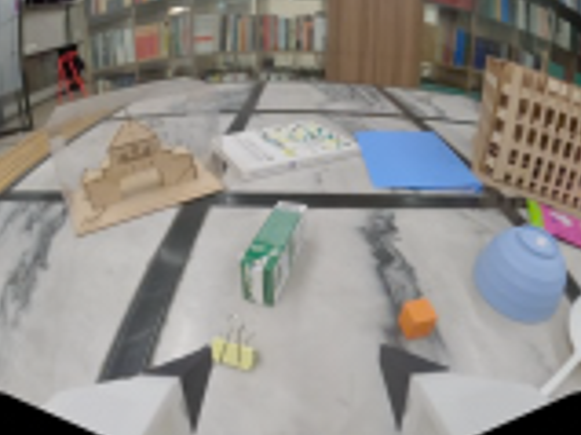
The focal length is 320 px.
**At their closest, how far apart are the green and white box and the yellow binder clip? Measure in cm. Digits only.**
3.1

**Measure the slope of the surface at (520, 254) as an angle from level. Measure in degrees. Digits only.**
36

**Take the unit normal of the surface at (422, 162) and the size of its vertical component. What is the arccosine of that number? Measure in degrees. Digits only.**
2

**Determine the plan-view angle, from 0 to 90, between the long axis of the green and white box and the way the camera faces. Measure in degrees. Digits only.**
16

